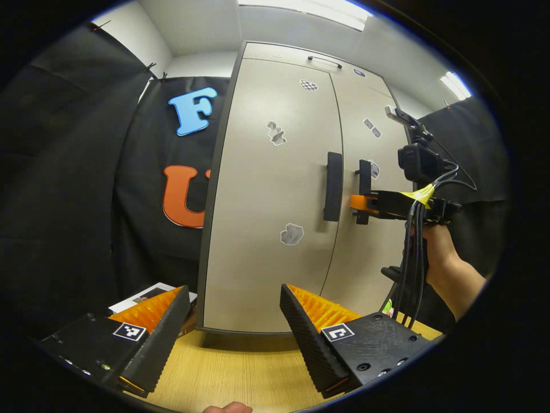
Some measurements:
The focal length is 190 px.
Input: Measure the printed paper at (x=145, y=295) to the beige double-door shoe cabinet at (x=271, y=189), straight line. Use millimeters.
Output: The distance is about 459 mm.
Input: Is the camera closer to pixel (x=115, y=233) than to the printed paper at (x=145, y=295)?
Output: No.
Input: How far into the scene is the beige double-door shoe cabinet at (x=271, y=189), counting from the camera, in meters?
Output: Estimated at 0.32 m.
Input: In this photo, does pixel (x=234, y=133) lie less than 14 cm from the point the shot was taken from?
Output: No.
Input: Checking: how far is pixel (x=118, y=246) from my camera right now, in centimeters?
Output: I'd say 55 cm.
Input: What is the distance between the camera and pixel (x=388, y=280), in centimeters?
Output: Its depth is about 37 cm.
